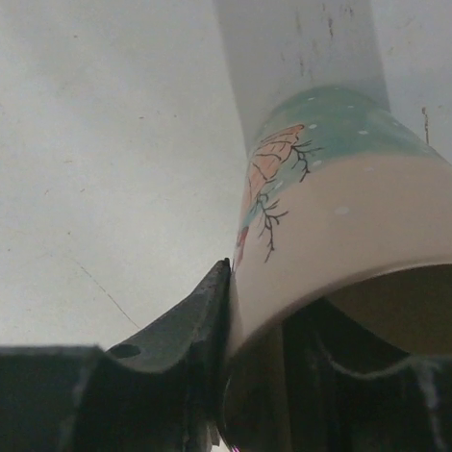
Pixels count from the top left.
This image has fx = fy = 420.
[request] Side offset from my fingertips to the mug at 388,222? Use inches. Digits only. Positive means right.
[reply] +1.1
